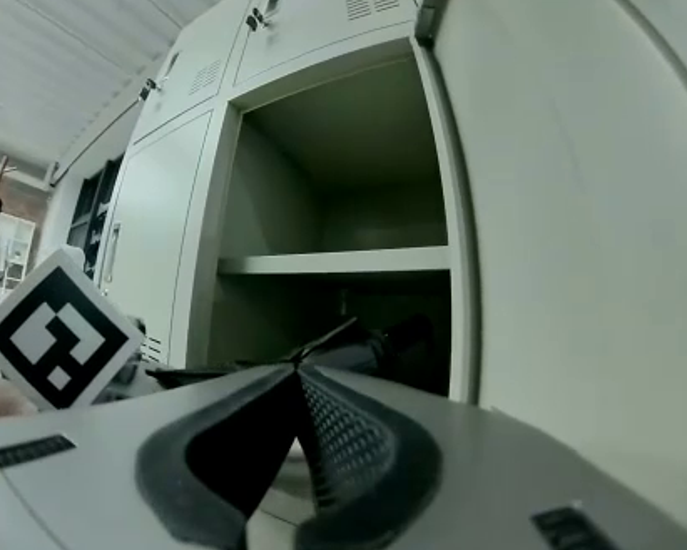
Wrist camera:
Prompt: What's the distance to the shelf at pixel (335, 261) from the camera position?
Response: Approximately 247 millimeters.

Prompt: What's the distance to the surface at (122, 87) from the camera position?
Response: Approximately 1218 millimeters.

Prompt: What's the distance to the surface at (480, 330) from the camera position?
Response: Approximately 150 millimeters.

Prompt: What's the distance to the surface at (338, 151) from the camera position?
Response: Approximately 418 millimeters.

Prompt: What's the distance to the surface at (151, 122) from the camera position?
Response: Approximately 352 millimeters.

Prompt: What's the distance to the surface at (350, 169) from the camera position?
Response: Approximately 490 millimeters.

